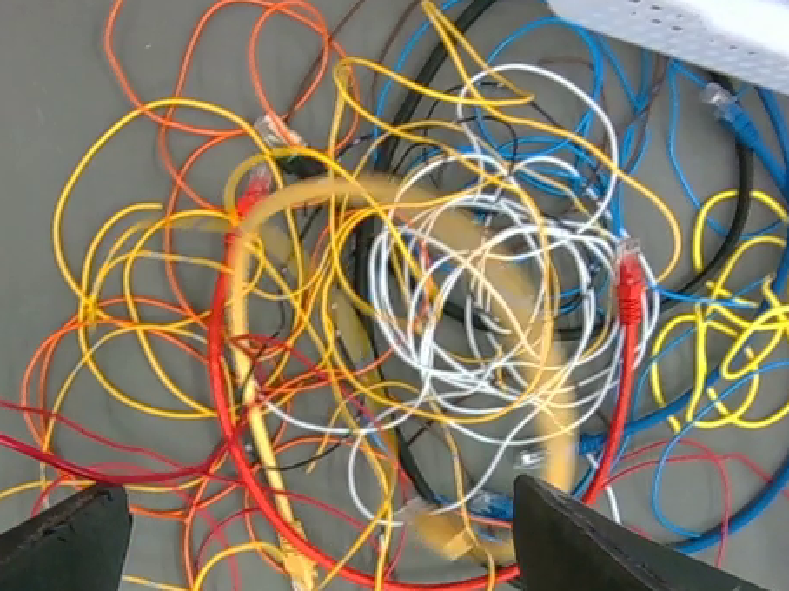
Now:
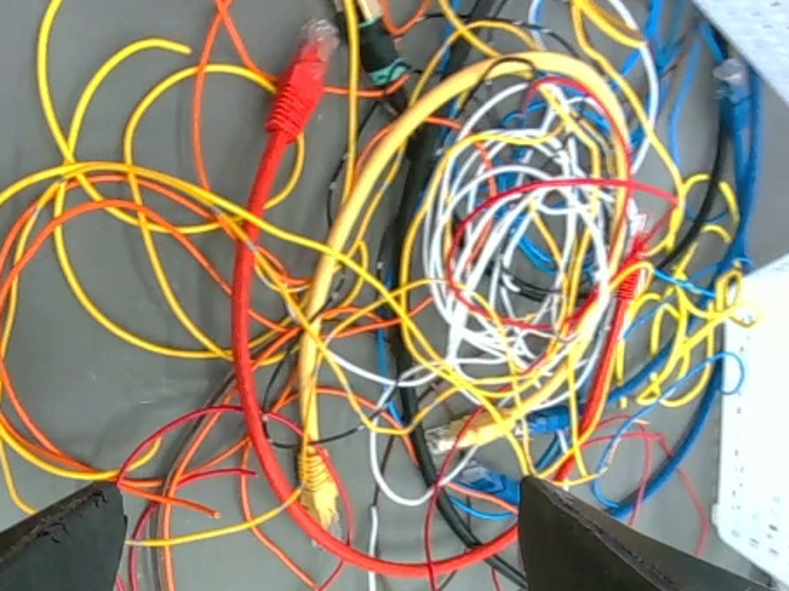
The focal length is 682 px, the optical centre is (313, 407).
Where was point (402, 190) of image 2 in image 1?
[353, 267]
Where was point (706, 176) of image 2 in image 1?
[733, 192]
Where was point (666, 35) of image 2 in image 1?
[639, 80]
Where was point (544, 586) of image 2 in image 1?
on the gripper
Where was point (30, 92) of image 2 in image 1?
[57, 258]
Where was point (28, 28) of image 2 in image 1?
[52, 220]
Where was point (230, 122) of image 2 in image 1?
[199, 247]
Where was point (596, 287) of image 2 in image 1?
[583, 317]
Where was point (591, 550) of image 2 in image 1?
on the gripper
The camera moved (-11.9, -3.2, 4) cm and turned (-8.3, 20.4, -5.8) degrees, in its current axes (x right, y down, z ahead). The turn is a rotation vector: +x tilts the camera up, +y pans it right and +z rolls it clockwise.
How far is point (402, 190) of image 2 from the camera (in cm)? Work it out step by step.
Match in image 1: (353, 267)
Lens distortion: small
With the camera's turn undone = (353, 267) rotated by (8.3, -20.4, 5.8) degrees = (121, 143)
Parallax in x = 121 - 402 = -281 px
Pixels from centre = 121 - 313 = -192 px
Depth = (focal length × move right - pixels from centre × move ahead) / parallax = (682 × (-11.9) - (-192) × 4) / (-281) = (-8115.8 - (-768)) / (-281) = -7347.8 / (-281) = 26.1 cm
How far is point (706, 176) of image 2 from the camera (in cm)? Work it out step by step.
Match in image 1: (733, 192)
Lens distortion: small
With the camera's turn undone = (733, 192) rotated by (8.3, -20.4, 5.8) degrees = (482, 145)
Parallax in x = 482 - 706 = -224 px
Pixels from centre = 482 - 313 = 169 px
Depth = (focal length × move right - pixels from centre × move ahead) / parallax = (682 × (-11.9) - 169 × 4) / (-224) = (-8115.8 - 676) / (-224) = -8791.8 / (-224) = 39.2 cm
